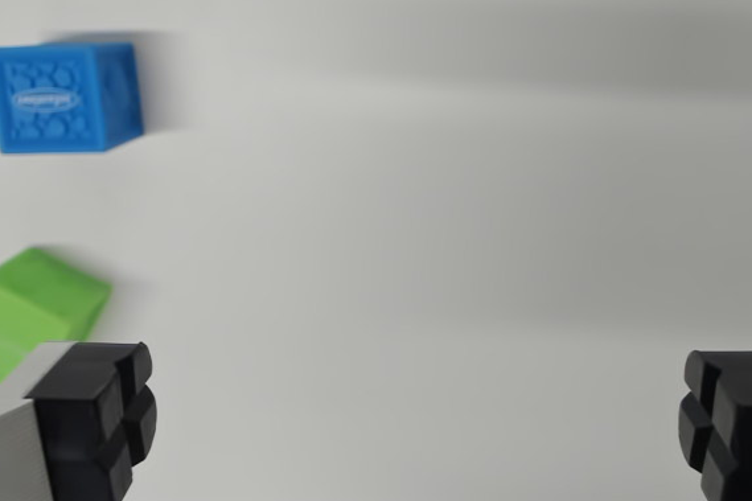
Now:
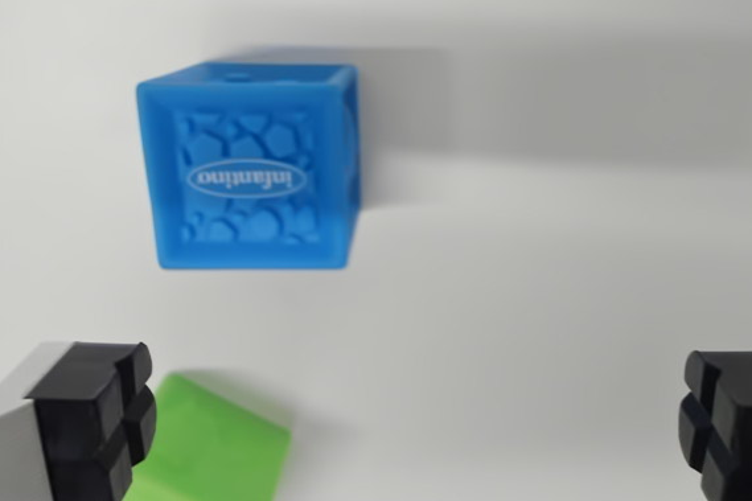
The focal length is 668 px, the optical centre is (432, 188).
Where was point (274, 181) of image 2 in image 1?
[60, 101]
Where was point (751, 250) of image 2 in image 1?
[390, 153]
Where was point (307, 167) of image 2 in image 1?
[78, 92]
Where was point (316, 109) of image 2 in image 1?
[80, 59]
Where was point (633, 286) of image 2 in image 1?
[321, 179]
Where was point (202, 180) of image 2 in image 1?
[21, 102]
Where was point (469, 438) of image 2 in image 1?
[230, 286]
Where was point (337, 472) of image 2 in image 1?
[145, 314]
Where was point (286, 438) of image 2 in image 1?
[109, 290]
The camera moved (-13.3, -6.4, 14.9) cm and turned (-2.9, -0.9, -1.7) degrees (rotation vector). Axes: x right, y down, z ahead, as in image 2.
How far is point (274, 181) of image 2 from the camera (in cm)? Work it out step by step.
In image 1: (60, 101)
Lens distortion: small
Without the rotation = (60, 101) rotated by (2.9, 0.9, 1.7) degrees = (74, 56)
Parallax in x = 74 - 274 = -200 px
Pixels from centre = 74 - 432 = -358 px
Depth = (focal length * move right - pixels from centre * move ahead) / parallax = (668 * (-13.3) - (-358) * 14.9) / (-200) = (-8884.4 - (-5334.2)) / (-200) = -3550.2 / (-200) = 17.8 cm
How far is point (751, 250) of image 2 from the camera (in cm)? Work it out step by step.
In image 1: (390, 153)
Lens distortion: small
Without the rotation = (390, 153) rotated by (2.9, 0.9, 1.7) degrees = (402, 118)
Parallax in x = 402 - 751 = -349 px
Pixels from centre = 402 - 432 = -30 px
Depth = (focal length * move right - pixels from centre * move ahead) / parallax = (668 * (-13.3) - (-30) * 14.9) / (-349) = (-8884.4 - (-447)) / (-349) = -8437.4 / (-349) = 24.2 cm
